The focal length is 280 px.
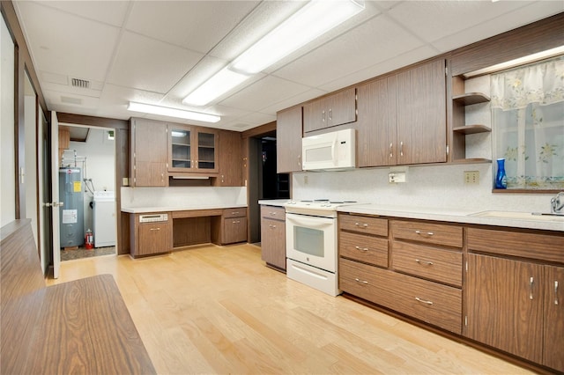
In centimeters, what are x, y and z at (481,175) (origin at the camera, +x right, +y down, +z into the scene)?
(171, -10, 239)

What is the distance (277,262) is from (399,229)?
73.0 inches

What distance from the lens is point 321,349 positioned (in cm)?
197

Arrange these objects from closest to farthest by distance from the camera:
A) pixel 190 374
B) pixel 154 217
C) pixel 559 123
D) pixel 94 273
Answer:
pixel 190 374
pixel 559 123
pixel 94 273
pixel 154 217

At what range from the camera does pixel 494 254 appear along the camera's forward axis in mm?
1829

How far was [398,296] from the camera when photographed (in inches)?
92.7

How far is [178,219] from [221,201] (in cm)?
92

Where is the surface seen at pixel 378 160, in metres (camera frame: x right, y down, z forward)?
(1.00, -0.28, 2.89)

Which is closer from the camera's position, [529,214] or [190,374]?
[190,374]

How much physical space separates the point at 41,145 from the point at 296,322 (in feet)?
11.8

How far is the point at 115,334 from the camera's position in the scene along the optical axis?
3.43 ft

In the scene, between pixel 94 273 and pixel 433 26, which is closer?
pixel 433 26

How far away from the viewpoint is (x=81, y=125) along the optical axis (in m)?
4.34

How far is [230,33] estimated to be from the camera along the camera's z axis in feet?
6.73

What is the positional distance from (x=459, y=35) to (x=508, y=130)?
2.85 feet

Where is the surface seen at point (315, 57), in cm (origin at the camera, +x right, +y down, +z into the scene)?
(29, -113, 242)

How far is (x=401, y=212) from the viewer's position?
7.60ft

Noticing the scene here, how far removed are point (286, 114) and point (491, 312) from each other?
10.3ft

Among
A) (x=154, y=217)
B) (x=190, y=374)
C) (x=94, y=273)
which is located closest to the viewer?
(x=190, y=374)

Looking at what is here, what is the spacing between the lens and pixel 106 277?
1.72m

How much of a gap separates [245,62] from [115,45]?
40.3 inches

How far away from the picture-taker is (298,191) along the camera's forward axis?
4367mm
